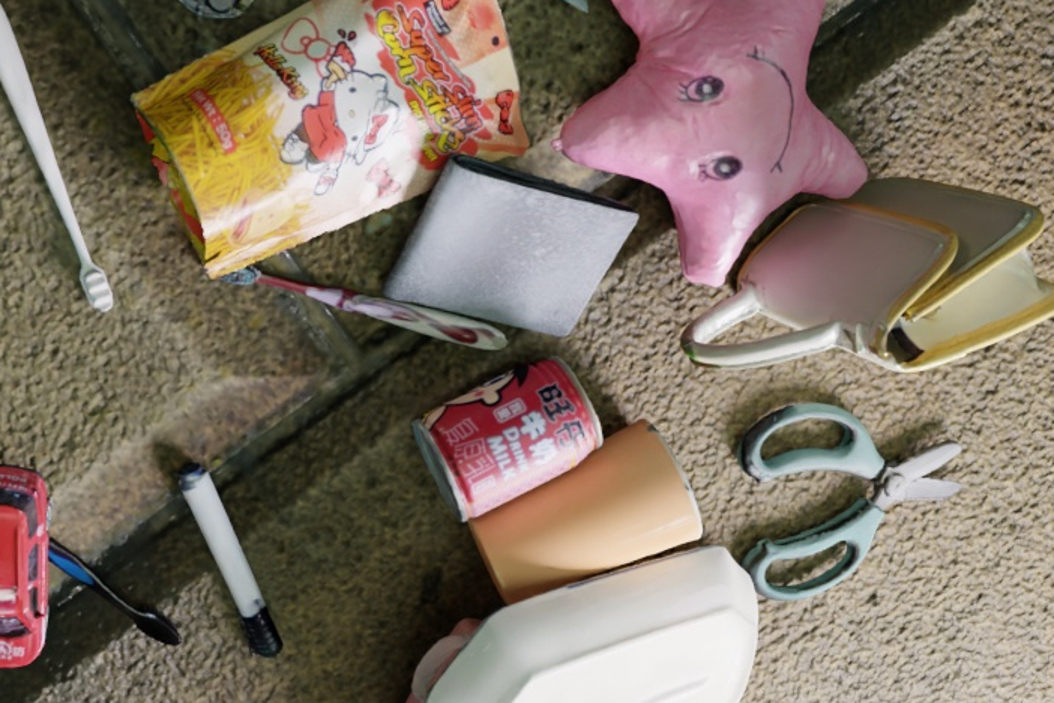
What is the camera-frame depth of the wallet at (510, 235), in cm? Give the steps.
Edge pixels: (416, 220), (604, 277)
Actual span across the line of sight ≈ 11.1 cm
Span in pixels = √((604 - 416)² + (277 - 220)²) = 196 px
Focal length ≈ 1380 px
Distance from the camera = focal length · actual span / span in pixels = 1380 · 11.1 / 196 = 78.2 cm
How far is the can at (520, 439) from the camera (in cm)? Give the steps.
Edge pixels: (432, 474), (587, 396)
Actual span across the line of sight ≈ 10.0 cm
Span in pixels = √((587 - 432)² + (474 - 396)²) = 174 px
Distance from the camera = focal length · actual span / span in pixels = 1380 · 10.0 / 174 = 79.3 cm
